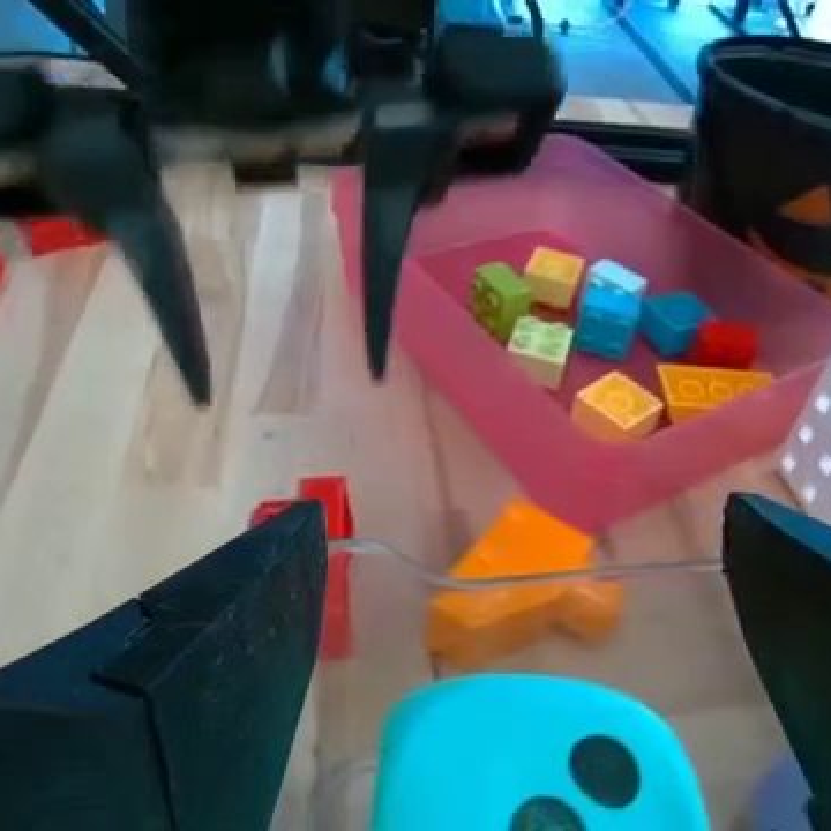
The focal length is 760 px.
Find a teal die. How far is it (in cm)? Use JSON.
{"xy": [532, 751], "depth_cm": 18.4}
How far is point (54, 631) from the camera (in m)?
0.278
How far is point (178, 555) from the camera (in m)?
0.309
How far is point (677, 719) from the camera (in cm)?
28.4
